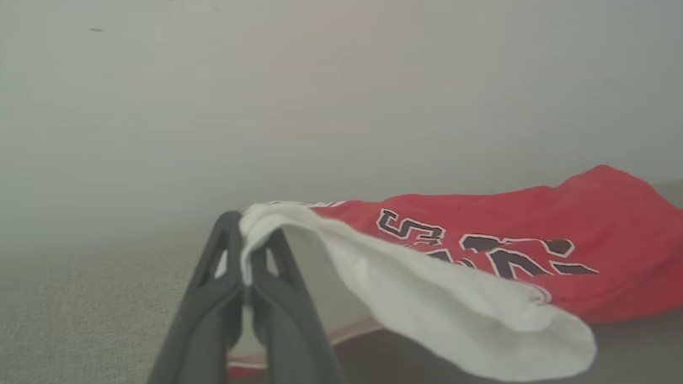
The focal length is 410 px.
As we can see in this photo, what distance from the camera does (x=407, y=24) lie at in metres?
0.473

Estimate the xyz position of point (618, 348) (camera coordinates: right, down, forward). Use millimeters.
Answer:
(170, 97, 283)

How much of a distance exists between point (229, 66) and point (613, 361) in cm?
40.5

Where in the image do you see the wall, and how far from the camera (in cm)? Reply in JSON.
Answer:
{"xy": [61, 72], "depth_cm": 38.6}

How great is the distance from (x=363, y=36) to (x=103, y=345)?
15.50 inches

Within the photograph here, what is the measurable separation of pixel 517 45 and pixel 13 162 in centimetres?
61.0

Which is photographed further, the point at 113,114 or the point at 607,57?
the point at 607,57

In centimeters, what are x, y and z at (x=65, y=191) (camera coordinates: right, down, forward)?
(-33.3, -0.1, 44.6)

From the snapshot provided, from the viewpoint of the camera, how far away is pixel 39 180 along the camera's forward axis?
0.431m

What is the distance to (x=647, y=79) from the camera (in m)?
0.610

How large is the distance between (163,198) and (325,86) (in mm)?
241

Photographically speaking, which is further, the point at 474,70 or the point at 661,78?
the point at 661,78

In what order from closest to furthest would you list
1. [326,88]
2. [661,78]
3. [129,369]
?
[129,369], [326,88], [661,78]

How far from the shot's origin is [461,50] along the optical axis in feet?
1.669

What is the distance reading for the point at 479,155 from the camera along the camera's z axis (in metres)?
0.592

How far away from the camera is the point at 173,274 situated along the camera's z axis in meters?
0.303

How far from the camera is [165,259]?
0.320 meters

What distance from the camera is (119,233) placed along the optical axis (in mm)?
490

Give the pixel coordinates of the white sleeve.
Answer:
(440, 309)
